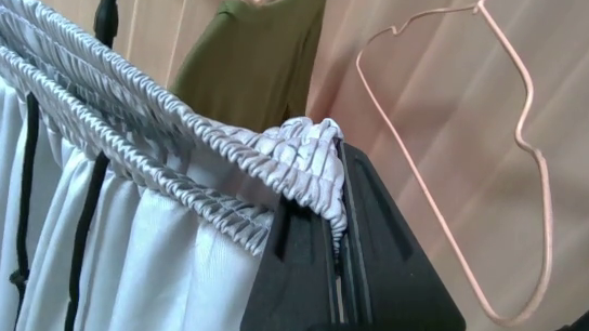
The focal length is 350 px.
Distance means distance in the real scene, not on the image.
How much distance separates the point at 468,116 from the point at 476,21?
0.403 ft

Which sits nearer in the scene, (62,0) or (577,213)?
(577,213)

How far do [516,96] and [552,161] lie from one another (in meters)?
0.101

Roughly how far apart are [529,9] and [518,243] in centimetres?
32.3

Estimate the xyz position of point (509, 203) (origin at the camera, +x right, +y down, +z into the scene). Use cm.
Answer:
(30.9, 5.5, 49.0)

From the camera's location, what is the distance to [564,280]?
1.629ft

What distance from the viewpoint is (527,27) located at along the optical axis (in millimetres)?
412

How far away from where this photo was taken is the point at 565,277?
494mm

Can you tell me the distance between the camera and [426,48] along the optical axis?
469 millimetres

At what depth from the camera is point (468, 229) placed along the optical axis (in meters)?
0.529

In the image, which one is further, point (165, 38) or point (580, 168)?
point (165, 38)

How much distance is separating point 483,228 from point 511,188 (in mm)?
75

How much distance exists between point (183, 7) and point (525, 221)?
651mm

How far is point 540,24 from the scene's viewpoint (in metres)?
0.404

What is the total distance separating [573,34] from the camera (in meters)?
0.394

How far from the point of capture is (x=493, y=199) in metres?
0.497

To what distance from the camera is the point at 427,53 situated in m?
0.470

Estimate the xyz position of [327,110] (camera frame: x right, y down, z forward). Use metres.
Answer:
(0.054, -0.089, 0.570)

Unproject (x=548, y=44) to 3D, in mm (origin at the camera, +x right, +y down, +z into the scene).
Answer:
(305, -145, 407)

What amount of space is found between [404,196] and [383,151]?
8.0 centimetres

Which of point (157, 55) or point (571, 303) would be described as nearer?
point (571, 303)
